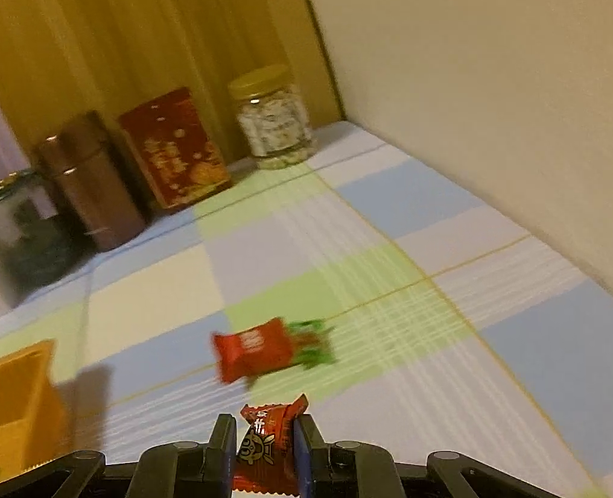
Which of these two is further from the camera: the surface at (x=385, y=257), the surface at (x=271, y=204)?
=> surface at (x=271, y=204)
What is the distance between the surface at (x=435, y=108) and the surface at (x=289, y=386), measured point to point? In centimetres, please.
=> 34
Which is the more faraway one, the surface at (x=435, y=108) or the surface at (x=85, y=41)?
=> surface at (x=85, y=41)
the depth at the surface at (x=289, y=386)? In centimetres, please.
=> 33
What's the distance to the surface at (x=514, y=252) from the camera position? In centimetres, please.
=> 38
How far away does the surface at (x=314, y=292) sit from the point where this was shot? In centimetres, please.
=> 41
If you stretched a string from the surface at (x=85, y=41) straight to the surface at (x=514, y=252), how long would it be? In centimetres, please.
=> 62
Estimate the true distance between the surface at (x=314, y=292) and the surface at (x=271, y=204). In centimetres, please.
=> 20
